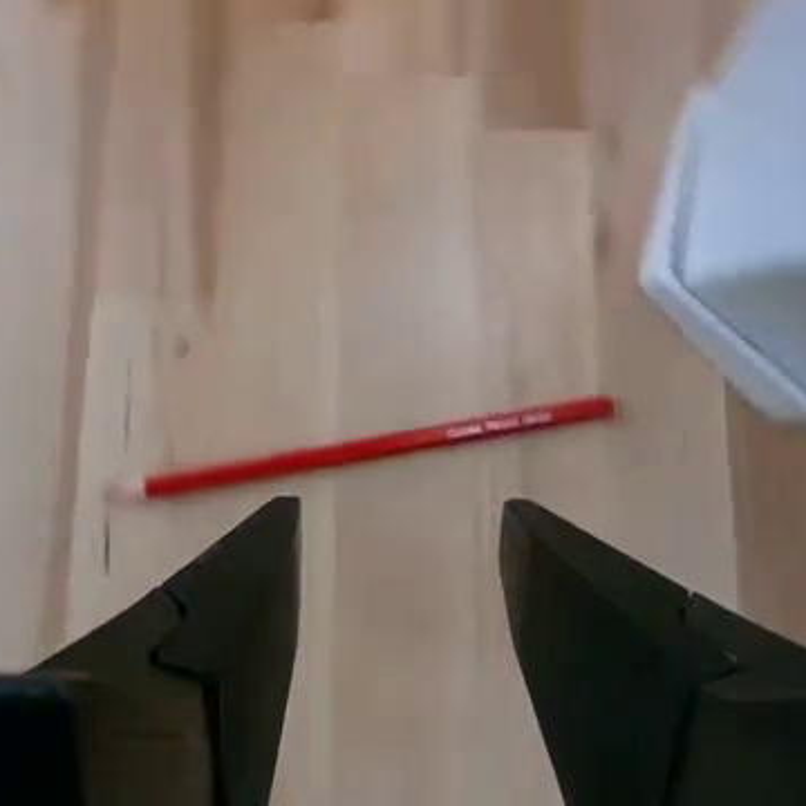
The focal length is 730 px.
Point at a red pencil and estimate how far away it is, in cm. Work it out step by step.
Position in the image: (583, 410)
Edges: (113, 494), (613, 405)
Apparent size = √((613 − 113)² + (494 − 405)²) = 508 px
True size ≈ 17.3 cm
Distance = focal length × true size ÷ apparent size = 730 × 17.3 ÷ 508 = 24.9 cm
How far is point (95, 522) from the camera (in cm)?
24.3
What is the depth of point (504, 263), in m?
0.259
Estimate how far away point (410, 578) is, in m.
0.241
